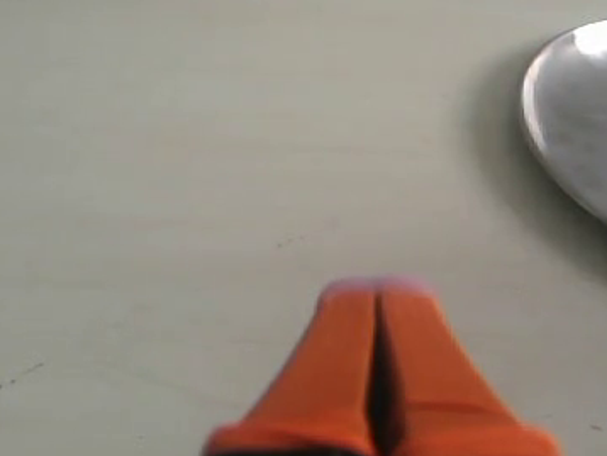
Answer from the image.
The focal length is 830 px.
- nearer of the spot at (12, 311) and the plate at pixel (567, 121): The spot at (12, 311).
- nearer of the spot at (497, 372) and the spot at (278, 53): The spot at (497, 372).
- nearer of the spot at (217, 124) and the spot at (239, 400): The spot at (239, 400).
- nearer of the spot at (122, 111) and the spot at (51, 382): The spot at (51, 382).
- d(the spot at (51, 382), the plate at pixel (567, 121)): 29 centimetres.
